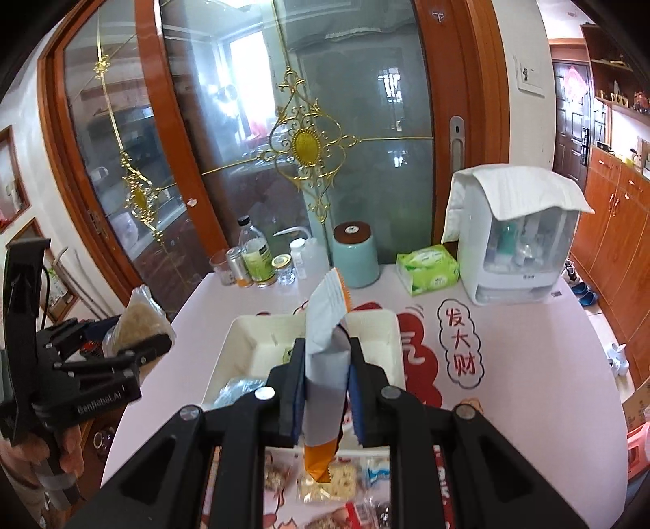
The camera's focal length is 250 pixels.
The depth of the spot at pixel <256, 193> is 61.2 cm.
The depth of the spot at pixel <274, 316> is 46.1 cm.
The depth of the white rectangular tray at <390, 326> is 42.9 cm.
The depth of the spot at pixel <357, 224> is 57.2 cm.
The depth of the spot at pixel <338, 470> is 27.9 cm.
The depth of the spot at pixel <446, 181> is 50.7 cm.
